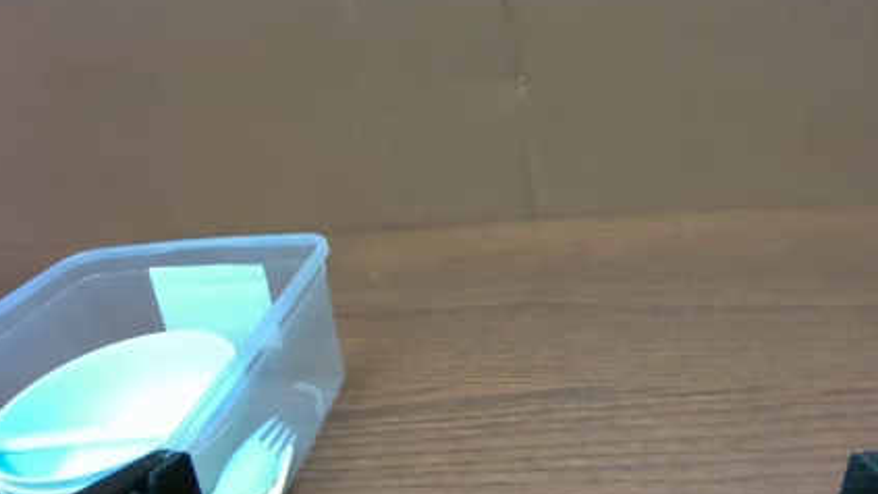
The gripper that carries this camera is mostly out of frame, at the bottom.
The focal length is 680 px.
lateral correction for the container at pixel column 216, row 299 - Left.
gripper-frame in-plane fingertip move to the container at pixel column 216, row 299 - Left: 19 centimetres, down: 14 centimetres.
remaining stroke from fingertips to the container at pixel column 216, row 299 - 31 centimetres.
